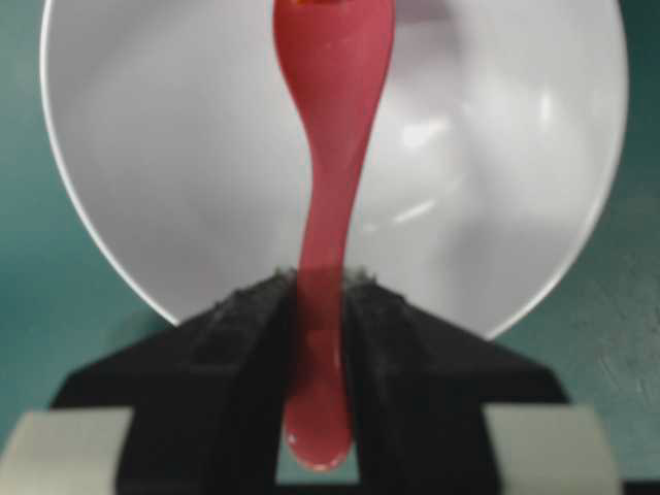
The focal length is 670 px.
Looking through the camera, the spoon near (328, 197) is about 16.0 centimeters away.
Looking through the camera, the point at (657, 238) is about 22.5 centimeters away.
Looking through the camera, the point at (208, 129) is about 22.0 centimeters away.
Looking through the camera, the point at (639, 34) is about 20.4 centimeters away.
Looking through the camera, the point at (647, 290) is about 23.1 centimeters away.
